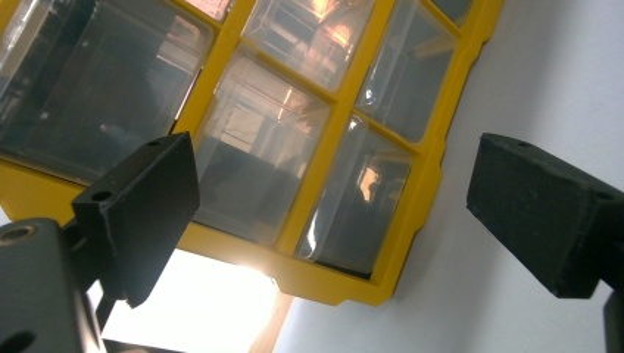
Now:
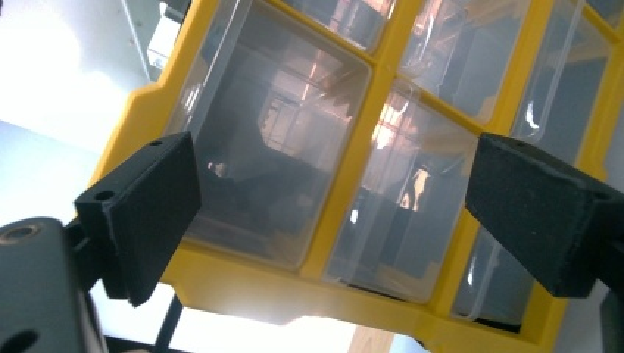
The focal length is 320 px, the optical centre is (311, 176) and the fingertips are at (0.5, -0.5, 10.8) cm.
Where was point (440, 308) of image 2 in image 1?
[283, 248]
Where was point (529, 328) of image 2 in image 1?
[376, 275]
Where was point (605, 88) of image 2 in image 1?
[451, 76]
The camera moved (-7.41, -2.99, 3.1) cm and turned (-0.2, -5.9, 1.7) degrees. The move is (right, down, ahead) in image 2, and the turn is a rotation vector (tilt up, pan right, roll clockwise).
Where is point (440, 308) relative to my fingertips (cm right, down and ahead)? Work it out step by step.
Same point in image 1: (283, 248)
Lens distortion: small
With the camera's turn undone = (283, 248) rotated by (0.2, 5.9, -1.7) degrees = (318, 247)
Shift in x = 318 − 440 = -122 px
Pixels from centre = 318 − 311 = 7 px
Depth = (focal length × move right − pixels from centre × move ahead) / shift = (320 × (-7.41) − 7 × 3.1) / (-122) = (-2371.2 − 21.7) / (-122) = -2392.9 / (-122) = 19.6 cm
Right of the camera = (x − centre x) × depth / focal length = (440 − 311) × 19.6 / 320 = 7.9 cm
Down from the camera = (y − centre y) × depth / focal length = (308 − 176) × 19.6 / 320 = 8.1 cm
From the fingertips = (right, down, depth) − fingertips = (7.9, 8.1, 19.6) − (0.5, -0.5, 10.8) = (7.4, 8.6, 8.8) cm
Would closing now pinch that exact spot? no
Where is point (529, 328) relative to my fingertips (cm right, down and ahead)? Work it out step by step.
Same point in image 1: (376, 275)
Lens distortion: small
With the camera's turn undone = (376, 275) rotated by (0.2, 5.9, -1.7) degrees = (414, 274)
Shift in x = 414 − 529 = -115 px
Pixels from centre = 414 − 311 = 103 px
Depth = (focal length × move right − pixels from centre × move ahead) / shift = (320 × (-7.41) − 103 × 3.1) / (-115) = (-2371.2 − 319.3) / (-115) = -2690.5 / (-115) = 23.4 cm
Right of the camera ≈ 16.1 cm
Down from the camera ≈ 11.3 cm
From the fingertips = (right, down, depth) − fingertips = (16.1, 11.3, 23.4) − (0.5, -0.5, 10.8) = (15.6, 11.8, 12.6) cm
Would closing now pinch that exact spot? no
